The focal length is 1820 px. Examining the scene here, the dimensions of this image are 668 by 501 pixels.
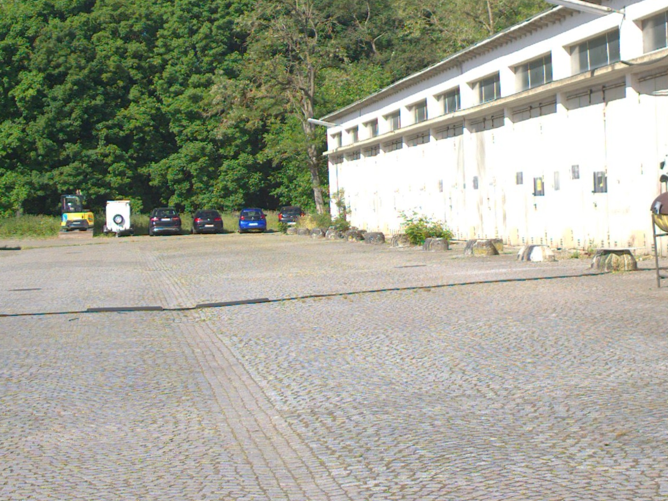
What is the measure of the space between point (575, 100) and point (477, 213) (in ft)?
46.2

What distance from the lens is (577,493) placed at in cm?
925

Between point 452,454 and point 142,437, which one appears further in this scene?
point 142,437

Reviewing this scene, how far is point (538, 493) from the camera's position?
9.32 metres

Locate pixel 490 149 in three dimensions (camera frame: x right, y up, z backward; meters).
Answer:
(4.70, 3.01, -54.97)

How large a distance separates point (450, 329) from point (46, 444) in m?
9.91

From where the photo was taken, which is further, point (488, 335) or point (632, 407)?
point (488, 335)

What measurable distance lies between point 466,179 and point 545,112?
39.2 feet

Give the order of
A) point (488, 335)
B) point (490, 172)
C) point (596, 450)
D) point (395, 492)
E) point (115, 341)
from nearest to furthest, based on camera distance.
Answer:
point (395, 492) < point (596, 450) < point (488, 335) < point (115, 341) < point (490, 172)

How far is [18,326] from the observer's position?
83.7 feet

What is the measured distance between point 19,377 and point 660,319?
24.7 feet

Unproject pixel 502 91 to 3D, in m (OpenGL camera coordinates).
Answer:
(4.88, 4.59, -53.07)

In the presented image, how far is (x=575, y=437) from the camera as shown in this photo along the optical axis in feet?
36.9

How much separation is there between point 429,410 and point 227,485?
11.4 feet

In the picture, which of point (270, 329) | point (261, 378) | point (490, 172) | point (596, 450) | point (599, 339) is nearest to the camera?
point (596, 450)

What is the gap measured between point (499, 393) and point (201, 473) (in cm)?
407

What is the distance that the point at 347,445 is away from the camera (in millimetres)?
11724

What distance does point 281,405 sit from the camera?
14285mm

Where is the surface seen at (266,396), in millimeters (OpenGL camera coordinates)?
(-562, -1199, -15120)

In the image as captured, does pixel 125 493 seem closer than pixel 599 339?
Yes

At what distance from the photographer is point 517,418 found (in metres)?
12.5

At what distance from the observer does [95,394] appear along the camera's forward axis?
598 inches

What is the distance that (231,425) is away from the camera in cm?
1301
